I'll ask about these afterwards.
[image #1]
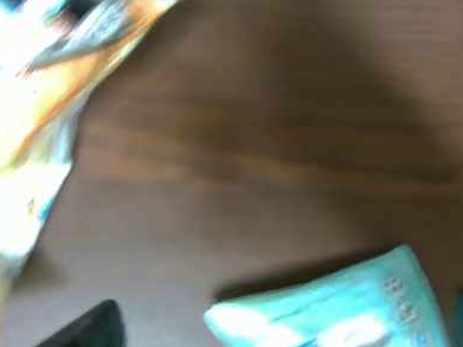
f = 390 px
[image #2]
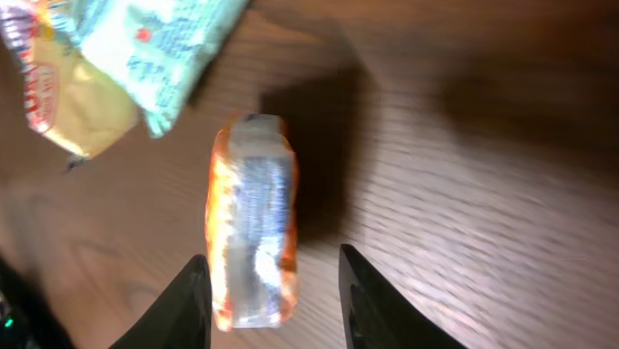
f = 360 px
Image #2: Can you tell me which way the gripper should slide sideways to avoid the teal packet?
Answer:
Right.
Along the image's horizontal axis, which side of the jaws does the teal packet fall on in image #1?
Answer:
Right.
